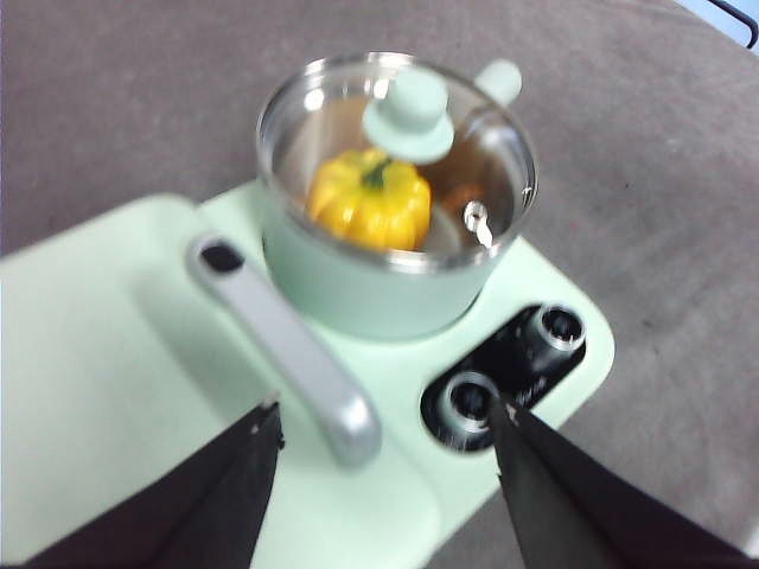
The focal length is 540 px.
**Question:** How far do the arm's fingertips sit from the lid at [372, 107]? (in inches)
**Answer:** 8.5

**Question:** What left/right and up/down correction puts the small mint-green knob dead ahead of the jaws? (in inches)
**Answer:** right 0.3, up 2.0

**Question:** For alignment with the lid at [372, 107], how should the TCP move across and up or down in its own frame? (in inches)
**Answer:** left 0.4, up 2.3

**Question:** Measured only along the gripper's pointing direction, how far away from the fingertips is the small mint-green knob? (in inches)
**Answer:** 7.4

